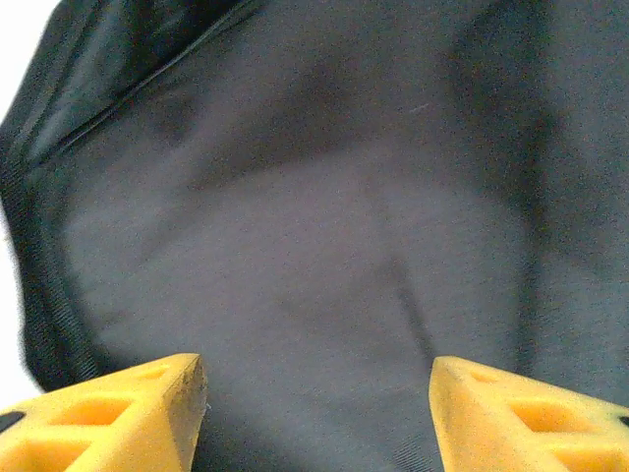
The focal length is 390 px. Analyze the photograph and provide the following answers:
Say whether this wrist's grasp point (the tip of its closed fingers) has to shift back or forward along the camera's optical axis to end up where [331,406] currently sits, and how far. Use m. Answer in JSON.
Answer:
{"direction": "forward", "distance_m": 0.090}

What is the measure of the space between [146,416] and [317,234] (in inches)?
4.77

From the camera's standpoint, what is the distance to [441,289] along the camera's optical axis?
17.2cm

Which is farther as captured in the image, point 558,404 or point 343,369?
point 343,369

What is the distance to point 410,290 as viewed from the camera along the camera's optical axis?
0.174m

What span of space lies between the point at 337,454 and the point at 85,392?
5.73 inches

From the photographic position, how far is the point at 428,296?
0.173 meters

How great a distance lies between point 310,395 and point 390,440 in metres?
0.042

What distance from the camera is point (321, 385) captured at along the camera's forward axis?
18.6 centimetres

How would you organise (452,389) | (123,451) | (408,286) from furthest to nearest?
(408,286)
(452,389)
(123,451)

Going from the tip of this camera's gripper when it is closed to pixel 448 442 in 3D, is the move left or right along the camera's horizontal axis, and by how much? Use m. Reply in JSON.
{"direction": "right", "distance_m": 0.028}

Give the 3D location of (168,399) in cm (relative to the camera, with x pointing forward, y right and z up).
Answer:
(7.4, -2.8, -3.1)

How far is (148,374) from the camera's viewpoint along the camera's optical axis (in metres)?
0.080

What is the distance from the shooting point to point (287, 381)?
0.187 meters

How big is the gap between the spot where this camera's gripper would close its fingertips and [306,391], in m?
0.102

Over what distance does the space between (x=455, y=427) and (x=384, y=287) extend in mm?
97

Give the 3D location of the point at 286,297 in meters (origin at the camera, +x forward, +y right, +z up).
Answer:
(0.182, -0.012, -0.029)

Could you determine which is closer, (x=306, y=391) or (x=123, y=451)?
(x=123, y=451)

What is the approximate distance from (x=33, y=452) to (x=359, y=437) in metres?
0.150

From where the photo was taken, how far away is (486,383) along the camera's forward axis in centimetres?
7.6

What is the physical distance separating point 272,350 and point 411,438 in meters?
0.076

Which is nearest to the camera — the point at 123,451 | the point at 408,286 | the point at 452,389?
the point at 123,451

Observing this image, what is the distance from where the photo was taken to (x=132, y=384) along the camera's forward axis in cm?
7.4

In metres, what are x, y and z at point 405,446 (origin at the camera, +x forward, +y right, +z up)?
(0.181, 0.044, -0.100)

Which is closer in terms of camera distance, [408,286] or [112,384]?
[112,384]

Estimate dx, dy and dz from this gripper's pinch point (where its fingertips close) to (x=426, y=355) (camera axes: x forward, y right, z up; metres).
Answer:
(0.080, 0.050, -0.020)

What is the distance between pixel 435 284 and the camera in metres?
0.172
